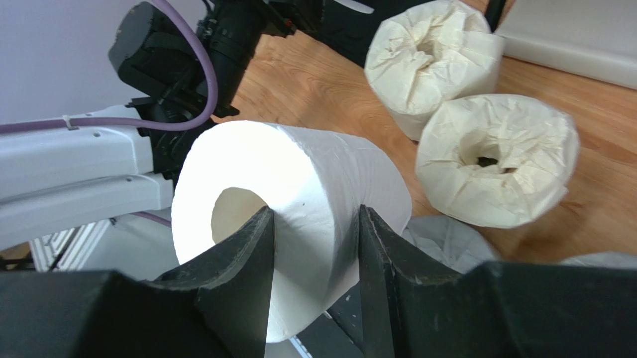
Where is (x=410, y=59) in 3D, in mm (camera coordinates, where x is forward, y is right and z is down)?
(292, 88, -108)

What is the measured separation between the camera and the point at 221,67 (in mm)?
330

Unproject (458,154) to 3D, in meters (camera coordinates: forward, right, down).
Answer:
(0.256, 0.115, -0.018)

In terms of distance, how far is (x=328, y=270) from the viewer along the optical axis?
127 millimetres

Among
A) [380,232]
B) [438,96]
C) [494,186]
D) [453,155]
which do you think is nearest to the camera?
[380,232]

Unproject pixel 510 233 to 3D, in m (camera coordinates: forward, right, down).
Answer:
(0.327, 0.201, 0.057)

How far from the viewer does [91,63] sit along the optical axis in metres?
0.56

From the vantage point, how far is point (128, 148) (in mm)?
319

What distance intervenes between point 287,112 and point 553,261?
385mm

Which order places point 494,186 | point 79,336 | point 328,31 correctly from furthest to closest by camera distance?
point 328,31, point 494,186, point 79,336

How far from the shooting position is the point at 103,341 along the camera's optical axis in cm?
3.4

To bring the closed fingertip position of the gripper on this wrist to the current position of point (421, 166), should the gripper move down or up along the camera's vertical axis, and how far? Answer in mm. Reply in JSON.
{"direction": "up", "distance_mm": 27}

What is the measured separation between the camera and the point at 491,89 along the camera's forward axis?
0.29 m

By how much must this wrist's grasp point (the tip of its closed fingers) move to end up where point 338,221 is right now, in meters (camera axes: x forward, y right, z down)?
(-0.024, 0.010, 0.000)

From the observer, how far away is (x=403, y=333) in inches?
2.46

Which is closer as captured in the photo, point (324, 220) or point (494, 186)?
point (324, 220)

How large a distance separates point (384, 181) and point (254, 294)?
0.352 feet

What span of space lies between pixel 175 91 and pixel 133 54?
1.97 inches

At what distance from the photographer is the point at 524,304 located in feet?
0.10

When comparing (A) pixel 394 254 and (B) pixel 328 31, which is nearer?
(A) pixel 394 254

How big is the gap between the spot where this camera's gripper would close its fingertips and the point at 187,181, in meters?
0.07

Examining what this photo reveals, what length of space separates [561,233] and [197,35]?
414 mm

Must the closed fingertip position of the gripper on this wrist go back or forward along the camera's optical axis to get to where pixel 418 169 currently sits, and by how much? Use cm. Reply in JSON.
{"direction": "forward", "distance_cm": 12.5}

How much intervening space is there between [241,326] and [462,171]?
220mm

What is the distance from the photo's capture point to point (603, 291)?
0.107 ft

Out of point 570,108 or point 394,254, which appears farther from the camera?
point 570,108
